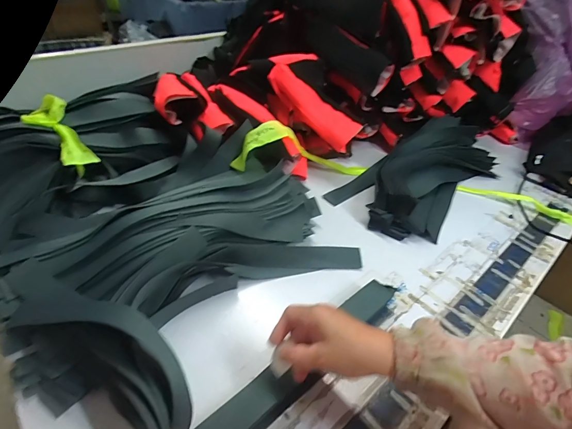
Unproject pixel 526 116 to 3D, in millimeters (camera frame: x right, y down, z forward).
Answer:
(643, -262, 886)

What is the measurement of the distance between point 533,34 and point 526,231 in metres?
0.559

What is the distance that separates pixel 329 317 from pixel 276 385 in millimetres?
117

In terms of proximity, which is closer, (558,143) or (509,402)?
(509,402)

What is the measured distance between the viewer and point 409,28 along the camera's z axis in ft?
2.161

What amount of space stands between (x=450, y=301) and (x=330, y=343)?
0.295 metres

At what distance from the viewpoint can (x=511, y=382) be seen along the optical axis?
30.5cm

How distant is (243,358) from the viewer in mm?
449

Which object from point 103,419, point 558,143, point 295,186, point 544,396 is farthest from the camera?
point 558,143

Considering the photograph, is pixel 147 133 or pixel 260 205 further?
pixel 147 133

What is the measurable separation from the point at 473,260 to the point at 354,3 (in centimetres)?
58.6

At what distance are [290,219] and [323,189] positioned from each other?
197 mm

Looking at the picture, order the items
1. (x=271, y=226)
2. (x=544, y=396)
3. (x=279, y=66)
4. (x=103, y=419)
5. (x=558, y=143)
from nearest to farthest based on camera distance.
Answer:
(x=544, y=396) < (x=103, y=419) < (x=271, y=226) < (x=279, y=66) < (x=558, y=143)

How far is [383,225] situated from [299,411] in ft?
1.159

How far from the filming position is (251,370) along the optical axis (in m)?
0.433

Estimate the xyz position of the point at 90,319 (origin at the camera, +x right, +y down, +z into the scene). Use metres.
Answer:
(-0.207, 0.112, 0.352)

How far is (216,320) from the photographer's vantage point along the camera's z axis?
490 millimetres

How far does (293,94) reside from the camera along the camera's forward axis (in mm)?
694

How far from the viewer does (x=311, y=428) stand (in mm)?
388

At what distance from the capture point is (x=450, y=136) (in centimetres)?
80.0

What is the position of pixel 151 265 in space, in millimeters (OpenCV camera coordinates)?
(-186, 70, 457)

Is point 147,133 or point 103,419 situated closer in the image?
point 103,419

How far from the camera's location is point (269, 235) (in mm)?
553
